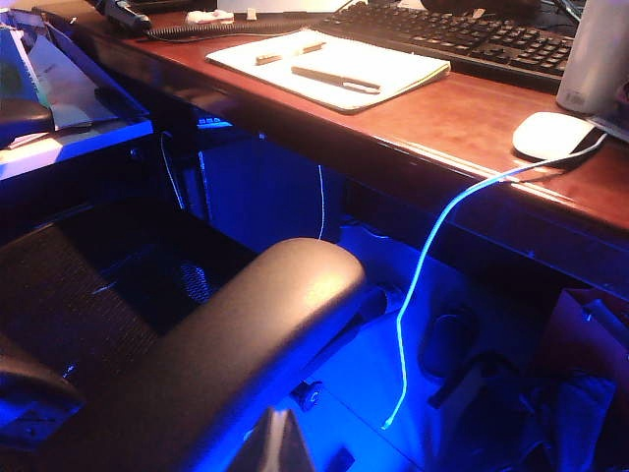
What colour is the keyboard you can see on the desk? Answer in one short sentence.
The keyboard is black.
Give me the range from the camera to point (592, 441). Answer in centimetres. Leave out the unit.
68.6
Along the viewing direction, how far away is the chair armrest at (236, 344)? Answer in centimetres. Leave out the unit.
32.3
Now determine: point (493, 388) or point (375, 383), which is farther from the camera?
point (375, 383)
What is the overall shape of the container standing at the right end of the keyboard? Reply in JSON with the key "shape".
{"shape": "cylindrical"}
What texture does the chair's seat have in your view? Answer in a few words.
A woven, mesh-like texture
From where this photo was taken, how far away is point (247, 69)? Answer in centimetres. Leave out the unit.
61.6
